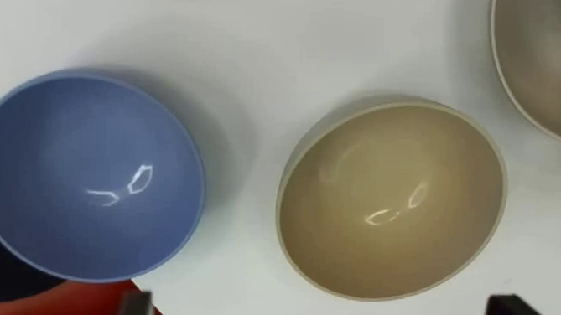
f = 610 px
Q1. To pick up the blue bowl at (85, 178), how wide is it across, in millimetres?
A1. 147

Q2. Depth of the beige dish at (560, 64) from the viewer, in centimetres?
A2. 42.3

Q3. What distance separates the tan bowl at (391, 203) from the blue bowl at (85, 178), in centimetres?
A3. 23.0

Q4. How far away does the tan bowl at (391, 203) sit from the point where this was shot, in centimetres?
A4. 46.3

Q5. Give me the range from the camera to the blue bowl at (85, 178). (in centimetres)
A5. 45.9

